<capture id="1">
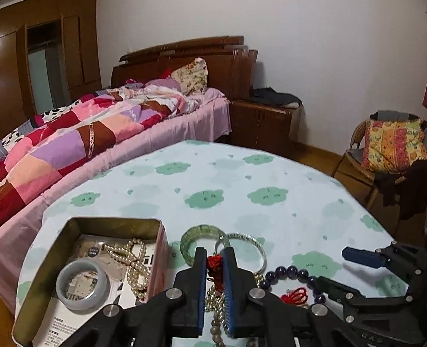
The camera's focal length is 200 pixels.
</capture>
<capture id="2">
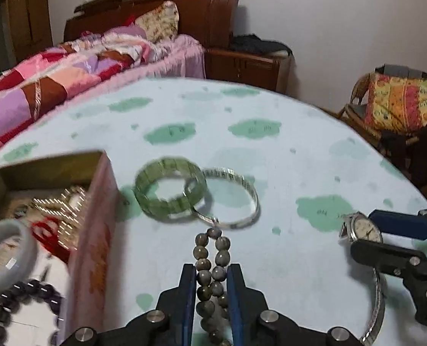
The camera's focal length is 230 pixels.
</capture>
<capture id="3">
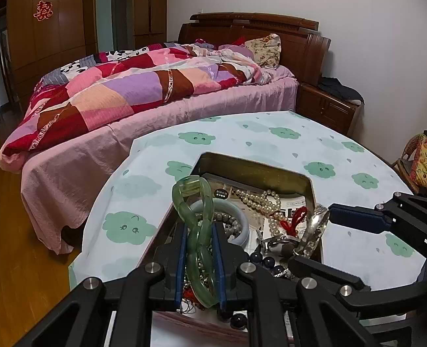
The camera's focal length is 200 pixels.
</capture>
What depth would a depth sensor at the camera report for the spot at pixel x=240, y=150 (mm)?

The depth of the spot at pixel x=240, y=150 is 350 millimetres.

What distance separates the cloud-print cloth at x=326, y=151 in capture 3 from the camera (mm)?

Relative to the camera, the cloud-print cloth at x=326, y=151 in capture 3 sits at a depth of 374 millimetres.

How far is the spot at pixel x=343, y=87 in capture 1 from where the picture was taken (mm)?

Measured from the camera, the spot at pixel x=343, y=87 in capture 1 is 1399 millimetres away.

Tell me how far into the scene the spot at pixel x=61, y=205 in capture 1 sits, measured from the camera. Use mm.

Measured from the camera, the spot at pixel x=61, y=205 in capture 1 is 317 millimetres away.

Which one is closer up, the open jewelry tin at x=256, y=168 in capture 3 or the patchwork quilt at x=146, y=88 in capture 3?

Weighing the open jewelry tin at x=256, y=168 in capture 3 against the patchwork quilt at x=146, y=88 in capture 3 for camera distance, the nearer is the open jewelry tin.

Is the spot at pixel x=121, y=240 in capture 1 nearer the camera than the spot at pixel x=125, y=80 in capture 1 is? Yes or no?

Yes.

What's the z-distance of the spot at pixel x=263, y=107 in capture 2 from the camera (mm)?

The camera sees the spot at pixel x=263, y=107 in capture 2 at a depth of 344 millimetres.

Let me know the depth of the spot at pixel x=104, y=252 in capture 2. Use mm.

The spot at pixel x=104, y=252 in capture 2 lies at roughly 146 millimetres from the camera.

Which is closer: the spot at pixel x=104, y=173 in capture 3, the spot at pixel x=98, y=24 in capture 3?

The nearer to the camera, of the spot at pixel x=104, y=173 in capture 3 and the spot at pixel x=98, y=24 in capture 3, is the spot at pixel x=104, y=173 in capture 3.

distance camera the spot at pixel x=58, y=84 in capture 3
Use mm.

The spot at pixel x=58, y=84 in capture 3 sits 1018 millimetres from the camera.

